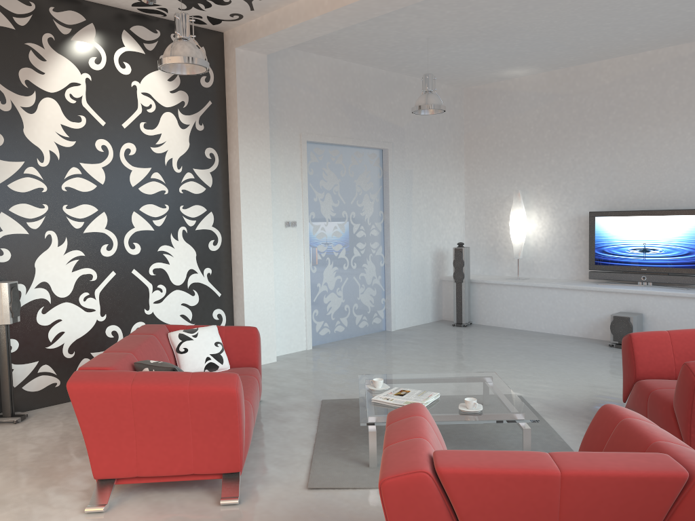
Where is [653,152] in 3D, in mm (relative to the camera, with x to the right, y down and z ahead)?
(3739, -1315, 7360)

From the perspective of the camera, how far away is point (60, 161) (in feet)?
16.9

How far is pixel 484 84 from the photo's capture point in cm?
896

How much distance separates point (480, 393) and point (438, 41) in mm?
4205

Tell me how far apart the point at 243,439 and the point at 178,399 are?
17.3 inches

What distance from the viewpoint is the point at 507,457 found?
201cm

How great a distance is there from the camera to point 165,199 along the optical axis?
584 cm

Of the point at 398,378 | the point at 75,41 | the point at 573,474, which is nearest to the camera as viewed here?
the point at 573,474

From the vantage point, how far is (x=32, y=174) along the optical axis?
500 cm

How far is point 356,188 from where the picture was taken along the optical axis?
25.6ft

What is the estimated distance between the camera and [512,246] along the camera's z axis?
8815 mm

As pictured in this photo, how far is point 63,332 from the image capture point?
17.1 ft

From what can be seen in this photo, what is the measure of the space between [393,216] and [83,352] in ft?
14.3

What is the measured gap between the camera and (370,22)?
601 centimetres

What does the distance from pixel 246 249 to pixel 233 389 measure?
3.11 meters

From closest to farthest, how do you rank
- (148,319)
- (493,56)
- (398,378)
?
(398,378)
(148,319)
(493,56)

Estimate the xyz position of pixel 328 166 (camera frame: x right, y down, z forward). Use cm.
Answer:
(-23, -116, 745)

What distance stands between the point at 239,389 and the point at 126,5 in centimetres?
389

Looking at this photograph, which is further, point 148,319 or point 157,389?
point 148,319

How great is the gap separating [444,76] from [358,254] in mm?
2836

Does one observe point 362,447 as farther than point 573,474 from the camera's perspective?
Yes

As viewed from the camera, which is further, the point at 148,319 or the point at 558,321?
the point at 558,321

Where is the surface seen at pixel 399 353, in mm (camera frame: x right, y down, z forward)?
(591, 1063, 6854)
